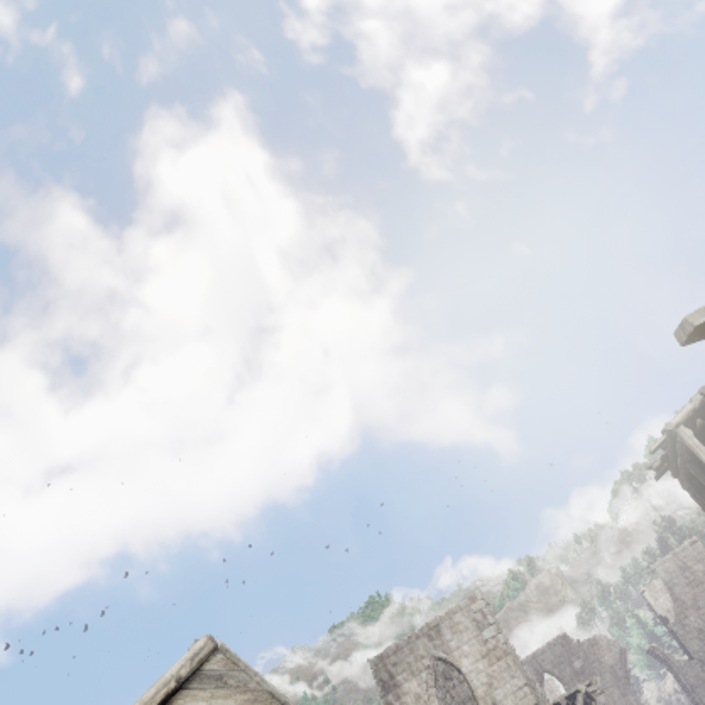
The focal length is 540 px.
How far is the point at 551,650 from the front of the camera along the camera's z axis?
43662 mm

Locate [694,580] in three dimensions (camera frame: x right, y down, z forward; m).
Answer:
(26.86, 17.69, 41.44)

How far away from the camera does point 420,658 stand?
25238mm

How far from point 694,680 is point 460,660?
26392 mm

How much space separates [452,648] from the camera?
24.9m

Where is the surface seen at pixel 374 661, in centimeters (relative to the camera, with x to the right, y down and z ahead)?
(120, 1420, 2603)

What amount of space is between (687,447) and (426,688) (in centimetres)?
1522

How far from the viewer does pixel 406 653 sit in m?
25.6

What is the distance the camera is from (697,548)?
42.3 m

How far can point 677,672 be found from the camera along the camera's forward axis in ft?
129

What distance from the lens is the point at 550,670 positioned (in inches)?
1692

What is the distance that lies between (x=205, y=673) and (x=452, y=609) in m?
16.8

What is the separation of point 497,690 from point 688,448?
42.3ft

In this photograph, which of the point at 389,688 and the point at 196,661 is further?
the point at 389,688

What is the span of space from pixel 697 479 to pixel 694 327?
72.7 feet

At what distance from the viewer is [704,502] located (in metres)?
21.4

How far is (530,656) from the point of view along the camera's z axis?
44223 millimetres

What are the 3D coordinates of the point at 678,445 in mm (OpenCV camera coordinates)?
(12224, 3413, 19462)

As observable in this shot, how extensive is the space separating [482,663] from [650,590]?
31962mm
